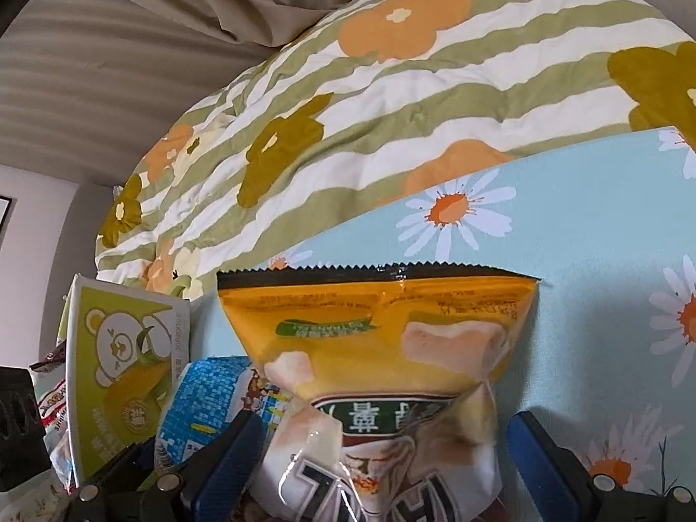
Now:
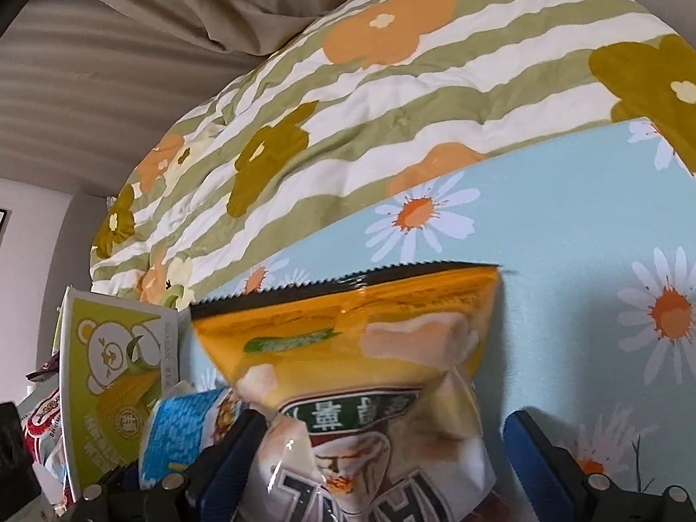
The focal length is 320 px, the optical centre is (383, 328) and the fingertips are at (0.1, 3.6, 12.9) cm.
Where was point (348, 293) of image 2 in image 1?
[386, 283]
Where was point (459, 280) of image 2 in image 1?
[498, 287]
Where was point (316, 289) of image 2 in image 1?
[353, 274]
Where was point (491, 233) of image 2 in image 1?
[528, 232]
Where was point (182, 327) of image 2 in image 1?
[194, 317]
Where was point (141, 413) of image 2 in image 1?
[150, 407]
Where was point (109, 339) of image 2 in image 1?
[119, 330]
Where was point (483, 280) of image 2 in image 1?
[521, 291]
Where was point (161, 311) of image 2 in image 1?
[173, 302]
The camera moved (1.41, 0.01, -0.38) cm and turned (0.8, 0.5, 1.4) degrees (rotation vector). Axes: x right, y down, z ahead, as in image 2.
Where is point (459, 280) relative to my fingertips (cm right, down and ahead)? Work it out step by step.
In image 1: (498, 287)
Lens distortion: too large to triangulate
Depth ≈ 11.3 cm
Right of the camera = (x − centre x) × depth / focal length = (459 − 383) × 11.3 / 320 = 2.7 cm
Down from the camera = (y − centre y) × depth / focal length = (280 − 328) × 11.3 / 320 = -1.7 cm
Offset = (right, down, depth) − fingertips = (2.7, -1.7, 11.3) − (0.1, 3.6, 12.9) = (2.6, -5.3, -1.6) cm
Between the fingers? no
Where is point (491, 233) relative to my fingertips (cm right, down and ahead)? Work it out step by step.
In image 1: (528, 232)
Lens distortion: too large to triangulate
Depth ≈ 13.1 cm
Right of the camera ≈ 4.8 cm
Down from the camera ≈ -4.2 cm
Offset = (right, down, depth) − fingertips = (4.8, -4.2, 13.1) − (0.1, 3.6, 12.9) = (4.7, -7.8, 0.2) cm
Between the fingers? no
